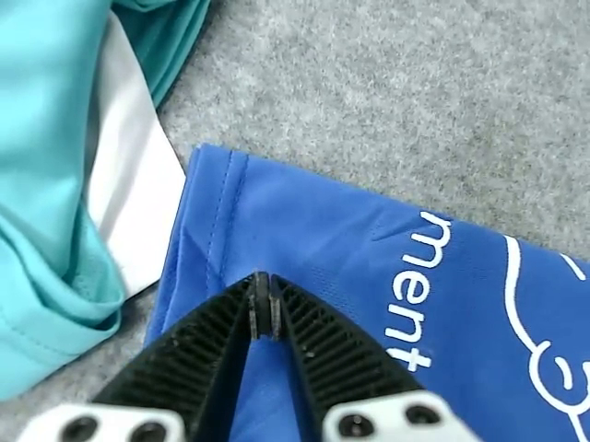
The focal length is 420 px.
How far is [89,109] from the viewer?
0.13 meters

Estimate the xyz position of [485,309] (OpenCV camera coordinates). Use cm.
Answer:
(7.0, 3.2, 14.6)

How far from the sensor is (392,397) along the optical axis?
0.259 feet

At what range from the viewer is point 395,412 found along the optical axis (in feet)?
0.25

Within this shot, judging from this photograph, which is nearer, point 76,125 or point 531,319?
point 76,125

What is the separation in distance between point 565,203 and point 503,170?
28 mm

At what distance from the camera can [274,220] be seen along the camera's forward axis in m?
0.14

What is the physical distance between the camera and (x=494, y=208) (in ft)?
0.54

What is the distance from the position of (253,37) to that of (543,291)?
141mm

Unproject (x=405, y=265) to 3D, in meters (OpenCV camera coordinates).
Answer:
(0.042, 0.017, 0.145)

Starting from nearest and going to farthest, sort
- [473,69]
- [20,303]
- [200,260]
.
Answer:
[20,303] → [200,260] → [473,69]

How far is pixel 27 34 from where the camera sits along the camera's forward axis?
0.354ft

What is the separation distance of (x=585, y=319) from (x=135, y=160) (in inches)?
6.60

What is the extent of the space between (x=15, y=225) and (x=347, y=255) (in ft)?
0.33

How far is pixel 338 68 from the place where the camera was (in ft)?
0.53

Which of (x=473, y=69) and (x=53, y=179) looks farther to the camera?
(x=473, y=69)

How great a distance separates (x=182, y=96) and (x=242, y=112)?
2.3 cm

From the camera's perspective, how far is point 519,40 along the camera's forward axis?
0.17 m

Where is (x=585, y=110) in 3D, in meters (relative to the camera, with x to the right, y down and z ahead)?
(0.124, -0.044, 0.172)

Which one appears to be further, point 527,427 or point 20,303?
point 527,427

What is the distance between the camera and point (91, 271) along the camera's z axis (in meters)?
0.13

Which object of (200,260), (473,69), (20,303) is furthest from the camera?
(473,69)

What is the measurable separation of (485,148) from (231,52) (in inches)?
4.13
